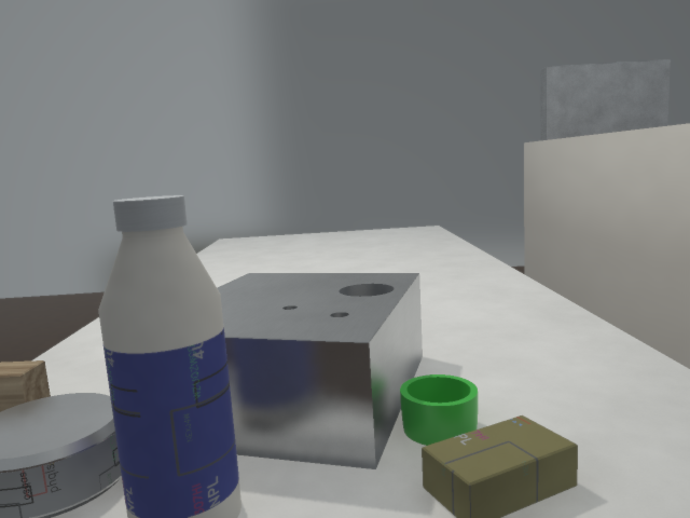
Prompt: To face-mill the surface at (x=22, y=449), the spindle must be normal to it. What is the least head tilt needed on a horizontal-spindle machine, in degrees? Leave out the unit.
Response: 90

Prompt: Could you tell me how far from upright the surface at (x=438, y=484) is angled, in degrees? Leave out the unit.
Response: 0

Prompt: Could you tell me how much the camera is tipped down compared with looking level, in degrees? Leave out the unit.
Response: 10

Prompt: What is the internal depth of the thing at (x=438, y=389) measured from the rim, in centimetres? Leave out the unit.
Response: 2.0

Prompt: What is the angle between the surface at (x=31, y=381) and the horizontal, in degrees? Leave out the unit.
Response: 90

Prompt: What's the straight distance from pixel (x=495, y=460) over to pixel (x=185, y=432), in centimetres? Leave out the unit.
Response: 14.3

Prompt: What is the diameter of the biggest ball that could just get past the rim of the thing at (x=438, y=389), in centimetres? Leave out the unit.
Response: 3.9

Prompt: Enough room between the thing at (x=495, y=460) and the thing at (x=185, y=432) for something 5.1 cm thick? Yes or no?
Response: Yes

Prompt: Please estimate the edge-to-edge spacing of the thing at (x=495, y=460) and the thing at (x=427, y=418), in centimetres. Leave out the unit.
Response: 2.4

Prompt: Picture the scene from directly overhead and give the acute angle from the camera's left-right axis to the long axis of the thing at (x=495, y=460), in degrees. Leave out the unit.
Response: 26

